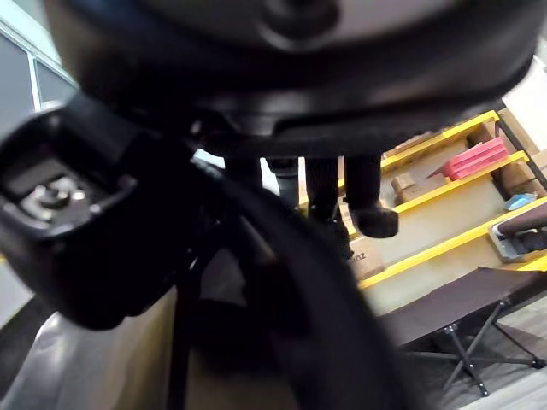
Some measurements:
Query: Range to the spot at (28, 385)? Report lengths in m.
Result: about 0.091m
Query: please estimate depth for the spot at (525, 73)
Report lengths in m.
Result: about 0.055m
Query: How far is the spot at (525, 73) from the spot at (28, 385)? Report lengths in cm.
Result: about 17.7cm
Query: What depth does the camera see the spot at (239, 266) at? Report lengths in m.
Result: about 0.070m
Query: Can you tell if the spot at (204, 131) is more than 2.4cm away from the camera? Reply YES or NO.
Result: YES
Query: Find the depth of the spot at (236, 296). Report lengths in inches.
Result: about 2.7in
